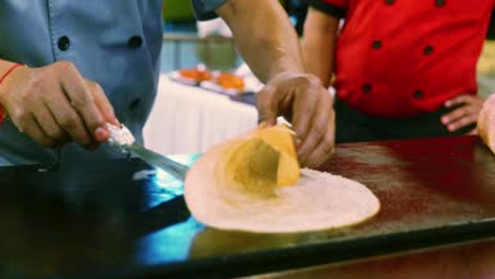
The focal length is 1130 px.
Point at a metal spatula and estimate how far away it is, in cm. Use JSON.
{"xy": [143, 152], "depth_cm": 148.7}
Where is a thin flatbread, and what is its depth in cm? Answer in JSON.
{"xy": [274, 204], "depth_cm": 138.0}
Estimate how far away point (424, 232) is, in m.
1.289
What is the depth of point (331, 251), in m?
1.242
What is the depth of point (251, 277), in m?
1.214
